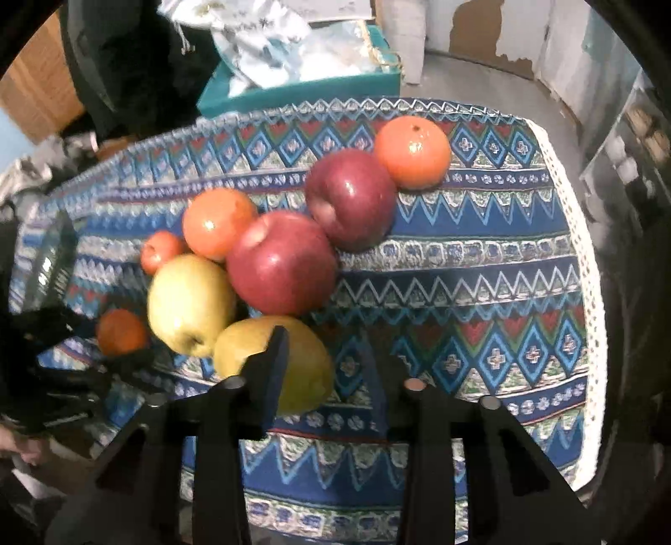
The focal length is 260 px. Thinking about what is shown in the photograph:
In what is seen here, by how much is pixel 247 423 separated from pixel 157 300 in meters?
0.124

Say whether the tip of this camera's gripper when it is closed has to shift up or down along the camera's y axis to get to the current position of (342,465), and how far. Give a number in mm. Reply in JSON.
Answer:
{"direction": "down", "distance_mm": 91}

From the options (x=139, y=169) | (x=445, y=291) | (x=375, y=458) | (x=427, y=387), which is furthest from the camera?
(x=139, y=169)

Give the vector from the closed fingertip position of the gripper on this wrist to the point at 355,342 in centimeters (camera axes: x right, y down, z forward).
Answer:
(2.1, 1.4, 4.9)

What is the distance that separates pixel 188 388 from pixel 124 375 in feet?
0.184

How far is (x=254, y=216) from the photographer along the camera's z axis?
19.5 centimetres

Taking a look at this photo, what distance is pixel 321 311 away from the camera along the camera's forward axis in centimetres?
19.1

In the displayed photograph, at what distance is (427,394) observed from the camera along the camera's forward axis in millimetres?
72

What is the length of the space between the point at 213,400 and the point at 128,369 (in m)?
0.132

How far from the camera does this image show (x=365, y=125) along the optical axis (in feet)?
0.771

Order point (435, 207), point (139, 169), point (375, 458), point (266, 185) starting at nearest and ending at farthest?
point (375, 458) → point (435, 207) → point (266, 185) → point (139, 169)

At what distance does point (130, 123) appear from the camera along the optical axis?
1.381 ft

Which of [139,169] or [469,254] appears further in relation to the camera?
[139,169]

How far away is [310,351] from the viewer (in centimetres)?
13.2

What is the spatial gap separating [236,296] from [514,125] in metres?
0.332

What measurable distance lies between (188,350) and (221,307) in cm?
3.7

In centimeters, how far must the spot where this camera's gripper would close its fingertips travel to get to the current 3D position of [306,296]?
3.2

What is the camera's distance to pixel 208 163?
0.846ft

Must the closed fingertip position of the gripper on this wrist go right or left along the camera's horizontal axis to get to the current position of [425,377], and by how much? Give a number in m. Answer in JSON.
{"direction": "right", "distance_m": 0.068}

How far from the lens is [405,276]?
19.0 cm

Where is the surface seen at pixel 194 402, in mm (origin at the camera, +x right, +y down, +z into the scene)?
(-44, 44, 71)

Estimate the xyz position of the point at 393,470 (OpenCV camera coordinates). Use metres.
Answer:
(0.045, 0.131, 0.129)

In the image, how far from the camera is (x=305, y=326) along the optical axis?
147 mm

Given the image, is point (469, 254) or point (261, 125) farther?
point (261, 125)

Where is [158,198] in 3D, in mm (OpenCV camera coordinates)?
(-199, -88, 256)

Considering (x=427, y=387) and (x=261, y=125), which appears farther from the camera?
(x=261, y=125)

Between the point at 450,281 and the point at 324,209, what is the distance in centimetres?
10.7
